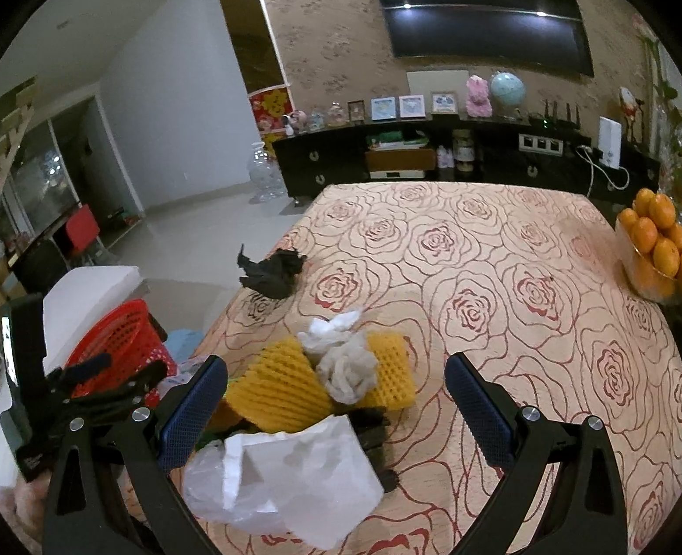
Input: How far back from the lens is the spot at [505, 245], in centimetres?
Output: 34 centimetres
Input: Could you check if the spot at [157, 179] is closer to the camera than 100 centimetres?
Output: no
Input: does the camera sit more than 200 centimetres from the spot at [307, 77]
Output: no
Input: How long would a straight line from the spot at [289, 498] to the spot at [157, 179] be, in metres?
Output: 3.45 metres
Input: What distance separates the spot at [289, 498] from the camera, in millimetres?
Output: 85 millimetres
